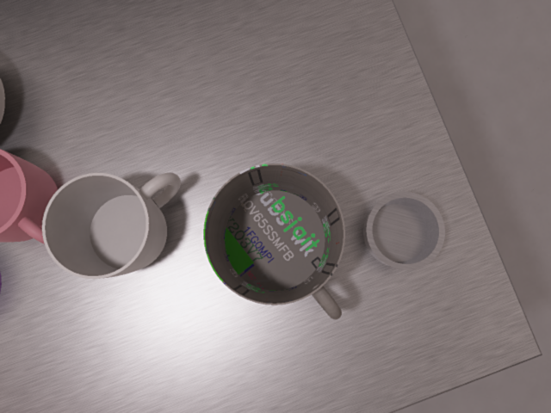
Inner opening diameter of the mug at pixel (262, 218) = 0.10 m
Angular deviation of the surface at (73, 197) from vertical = 2 degrees
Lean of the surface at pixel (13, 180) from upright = 90 degrees
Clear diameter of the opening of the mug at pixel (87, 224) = 0.07 m
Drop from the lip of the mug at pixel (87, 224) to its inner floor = 0.08 m
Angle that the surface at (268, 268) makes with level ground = 0 degrees
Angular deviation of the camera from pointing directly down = 7 degrees
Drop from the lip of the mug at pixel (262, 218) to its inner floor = 0.09 m
